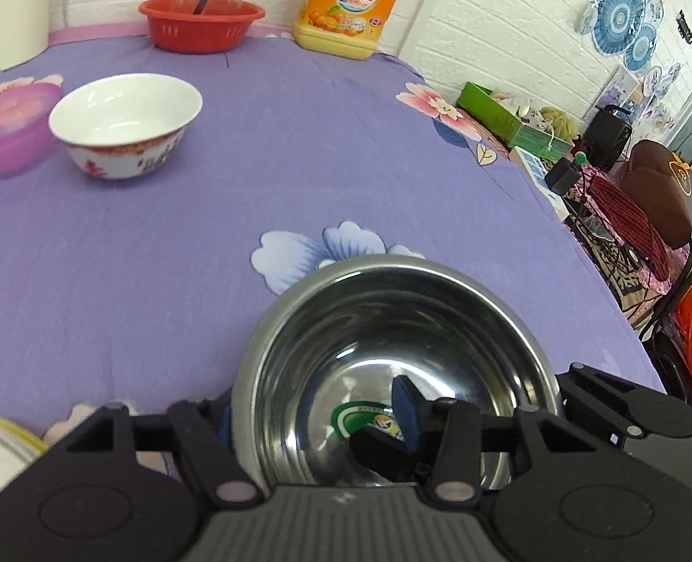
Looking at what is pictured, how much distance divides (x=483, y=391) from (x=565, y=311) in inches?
7.71

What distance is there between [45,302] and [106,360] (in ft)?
0.18

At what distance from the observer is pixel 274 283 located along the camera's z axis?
21.4 centimetres

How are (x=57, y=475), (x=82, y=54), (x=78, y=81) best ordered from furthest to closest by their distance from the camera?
(x=82, y=54) > (x=78, y=81) > (x=57, y=475)

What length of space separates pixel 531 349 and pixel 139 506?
0.490 ft

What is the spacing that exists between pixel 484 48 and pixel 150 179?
82.7 cm

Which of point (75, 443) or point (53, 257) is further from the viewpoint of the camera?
point (53, 257)

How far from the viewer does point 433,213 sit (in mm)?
313

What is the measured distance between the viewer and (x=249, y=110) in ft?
1.08

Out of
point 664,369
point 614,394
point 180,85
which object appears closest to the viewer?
point 614,394

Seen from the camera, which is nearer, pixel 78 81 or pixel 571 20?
pixel 78 81

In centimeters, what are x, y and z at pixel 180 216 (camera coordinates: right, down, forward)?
(-10.7, -4.2, 22.1)

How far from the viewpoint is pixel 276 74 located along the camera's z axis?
407 mm

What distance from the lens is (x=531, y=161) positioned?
668 mm

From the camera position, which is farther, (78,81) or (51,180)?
(78,81)

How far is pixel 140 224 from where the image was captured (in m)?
0.21

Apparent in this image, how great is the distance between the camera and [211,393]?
162 mm

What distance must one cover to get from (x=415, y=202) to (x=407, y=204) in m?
0.01

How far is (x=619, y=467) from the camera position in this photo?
5.5 centimetres

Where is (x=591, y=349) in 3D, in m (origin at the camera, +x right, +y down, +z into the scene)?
(0.221, 0.060, 0.279)

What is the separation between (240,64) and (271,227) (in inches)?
12.07

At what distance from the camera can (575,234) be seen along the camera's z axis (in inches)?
23.48

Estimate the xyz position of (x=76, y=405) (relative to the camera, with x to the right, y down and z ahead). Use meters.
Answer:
(-0.125, 0.056, 0.132)
